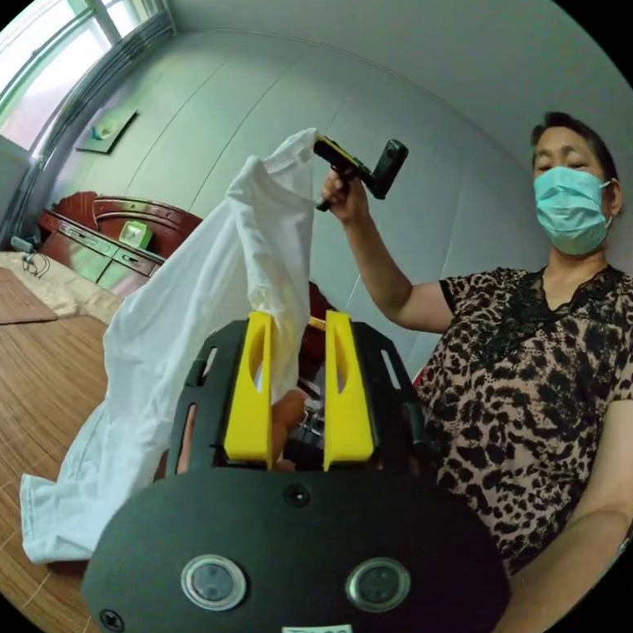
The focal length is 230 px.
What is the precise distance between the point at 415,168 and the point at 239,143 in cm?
130.7

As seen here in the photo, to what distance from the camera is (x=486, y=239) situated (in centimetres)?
162.7

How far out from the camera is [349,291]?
1.474 m

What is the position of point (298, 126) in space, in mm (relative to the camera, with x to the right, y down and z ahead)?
(-99, -1368, 1313)

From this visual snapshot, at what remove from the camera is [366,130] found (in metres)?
1.378

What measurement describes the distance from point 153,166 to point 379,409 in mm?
1955

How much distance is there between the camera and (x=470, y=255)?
160.5 centimetres

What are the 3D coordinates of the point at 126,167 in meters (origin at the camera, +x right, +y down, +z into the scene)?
(-1.414, -1.144, 1.124)

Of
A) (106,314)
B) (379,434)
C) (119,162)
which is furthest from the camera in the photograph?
(119,162)

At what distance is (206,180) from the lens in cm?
125.3

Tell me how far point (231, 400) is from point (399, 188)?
178.6 cm

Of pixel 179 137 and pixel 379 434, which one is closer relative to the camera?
pixel 379 434

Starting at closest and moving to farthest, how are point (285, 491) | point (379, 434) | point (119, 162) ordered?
point (285, 491) < point (379, 434) < point (119, 162)

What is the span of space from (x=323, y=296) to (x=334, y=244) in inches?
13.64

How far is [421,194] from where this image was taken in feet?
4.861

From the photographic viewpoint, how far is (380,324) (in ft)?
4.962

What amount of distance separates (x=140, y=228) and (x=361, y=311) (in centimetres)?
152.3

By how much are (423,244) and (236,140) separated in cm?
151.9

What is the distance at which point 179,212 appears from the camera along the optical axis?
1218 mm

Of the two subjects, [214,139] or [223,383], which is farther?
[214,139]

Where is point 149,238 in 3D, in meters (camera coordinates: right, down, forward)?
(-1.042, -0.497, 1.147)

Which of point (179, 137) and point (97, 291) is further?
point (179, 137)

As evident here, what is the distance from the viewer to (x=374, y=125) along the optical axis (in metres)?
1.383
